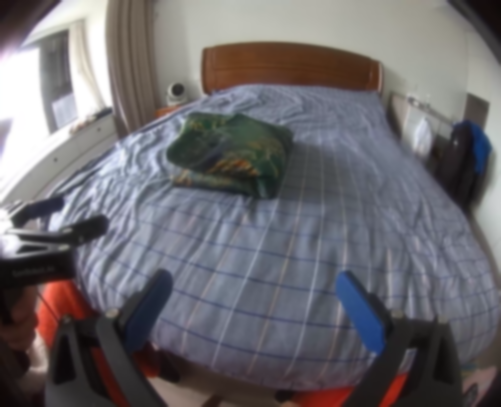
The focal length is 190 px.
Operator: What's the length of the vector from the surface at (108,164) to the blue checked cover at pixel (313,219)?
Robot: Straight line: 77.4 centimetres.
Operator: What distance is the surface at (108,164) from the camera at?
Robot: That's 60.5 centimetres.
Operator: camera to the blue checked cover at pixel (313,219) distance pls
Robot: Maybe 39.2 centimetres.
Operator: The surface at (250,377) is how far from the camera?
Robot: Looks like 19.4 centimetres.
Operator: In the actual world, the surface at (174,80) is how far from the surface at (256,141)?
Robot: Estimated: 213.5 centimetres.
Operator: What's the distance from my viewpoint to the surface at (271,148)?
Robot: It's roughly 44.8 centimetres from the lens.
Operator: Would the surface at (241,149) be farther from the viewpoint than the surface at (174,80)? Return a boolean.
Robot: False
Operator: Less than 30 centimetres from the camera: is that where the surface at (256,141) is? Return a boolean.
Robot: False
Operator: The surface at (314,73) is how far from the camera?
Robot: 138.7 centimetres, roughly.
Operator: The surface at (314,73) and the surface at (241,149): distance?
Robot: They're about 164.9 centimetres apart.
